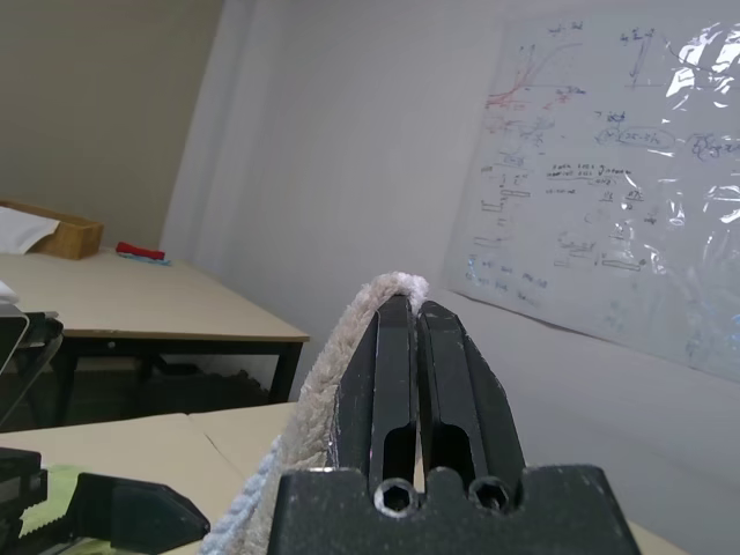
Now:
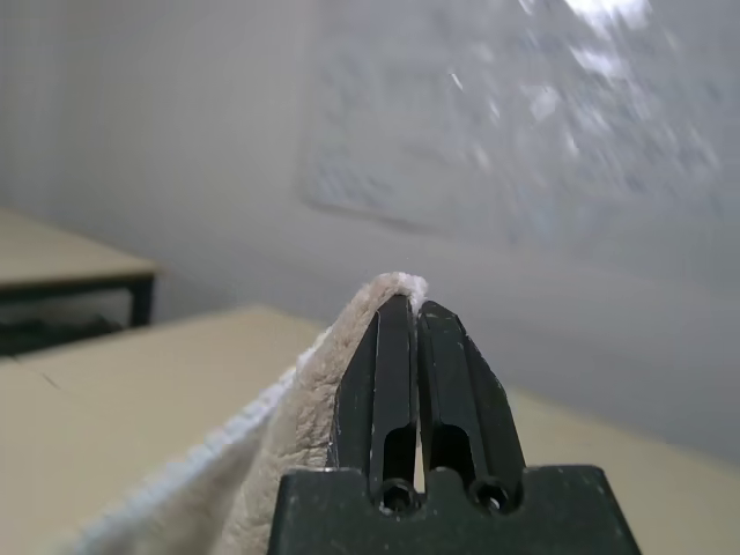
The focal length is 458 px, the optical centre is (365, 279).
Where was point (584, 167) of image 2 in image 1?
out of view
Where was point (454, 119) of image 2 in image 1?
[627, 223]
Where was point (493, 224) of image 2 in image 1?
[668, 341]
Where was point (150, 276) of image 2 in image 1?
[299, 345]
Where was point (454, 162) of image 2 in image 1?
[624, 268]
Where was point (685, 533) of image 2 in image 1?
out of view
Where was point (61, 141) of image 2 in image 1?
[241, 215]
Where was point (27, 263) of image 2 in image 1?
[200, 319]
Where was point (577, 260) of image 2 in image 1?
out of view
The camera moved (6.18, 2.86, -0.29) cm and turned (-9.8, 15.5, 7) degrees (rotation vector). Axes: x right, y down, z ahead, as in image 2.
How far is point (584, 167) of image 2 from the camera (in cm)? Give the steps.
In image 1: out of view, so can't triangulate
Estimated depth ≈ 116.1 cm
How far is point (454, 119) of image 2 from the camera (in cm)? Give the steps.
In image 1: (627, 223)
Lens distortion: small
Without the rotation = (627, 223) rotated by (9.8, -15.5, -7) degrees = (476, 128)
Parallax in x = 476 - 454 = 22 px
Pixels from centre = 476 - 365 = 111 px
Depth = (focal length × move right - pixels from centre × move ahead) / parallax = (458 × 6.18 - 111 × (-0.29)) / 22 = (2830.44 - (-32.19)) / 22 = 2862.63 / 22 = 130.1 cm
